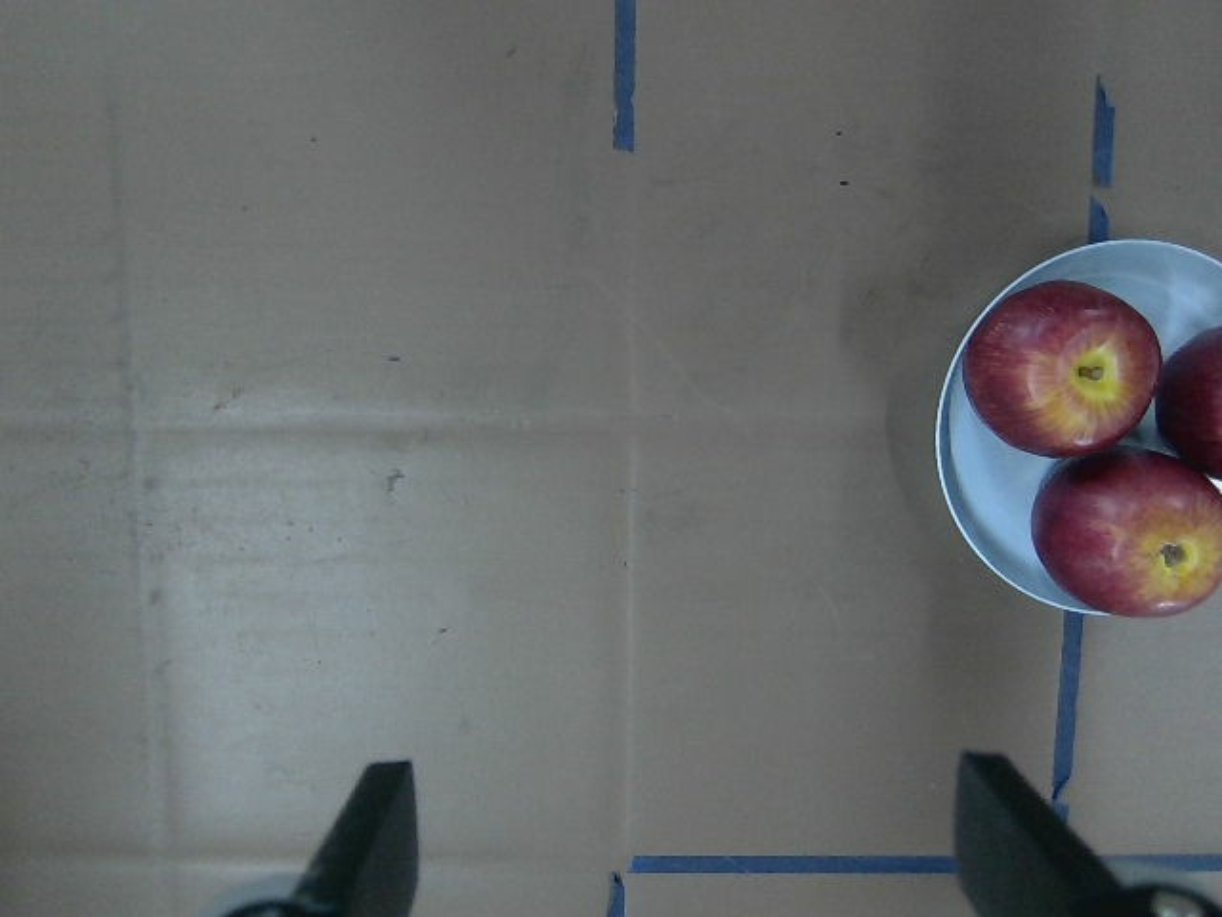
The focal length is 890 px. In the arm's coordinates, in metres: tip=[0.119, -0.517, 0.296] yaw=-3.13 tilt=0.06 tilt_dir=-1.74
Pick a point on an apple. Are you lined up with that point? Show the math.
Apple: at (1062, 362)
Going straight down, the gripper lands at: (637, 548)
Error right in the picture ~ 0.181 m
Error up in the picture ~ 0.086 m
Picture right, in the arm's axes = (cos(yaw), sin(yaw)) = (cos(-3.13), sin(-3.13)) = (-1.000, -0.012)
Picture up, in the arm's axes = (-sin(yaw), cos(yaw)) = (0.012, -1.000)
Move = error right * picture right + error up * picture up = 0.181 * (-1.000, -0.012) + 0.086 * (0.012, -1.000) = (-0.180, -0.088) m
Goal = tip + move = (0.119, -0.517) + (-0.180, -0.088) = (-0.061, -0.605) m
Distance to move = sqrt((-0.180)**2 + (-0.088)**2) = 0.200 m
Lined up (within 0.02 m)? 0.200 >= 0.02, so no
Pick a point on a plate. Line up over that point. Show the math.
Plate: at (1169, 281)
Going straight down, the gripper lands at: (637, 548)
Error right in the picture ~ 0.264 m
Error up in the picture ~ 0.128 m
Picture right, in the arm's axes = (cos(yaw), sin(yaw)) = (cos(-3.13), sin(-3.13)) = (-1.000, -0.012)
Picture up, in the arm's axes = (-sin(yaw), cos(yaw)) = (0.012, -1.000)
Move = error right * picture right + error up * picture up = 0.264 * (-1.000, -0.012) + 0.128 * (0.012, -1.000) = (-0.262, -0.131) m
Goal = tip + move = (0.119, -0.517) + (-0.262, -0.131) = (-0.143, -0.648) m
Distance to move = sqrt((-0.262)**2 + (-0.131)**2) = 0.293 m
Lined up to begin with (within 0.02 m)? 0.293 >= 0.02, so no
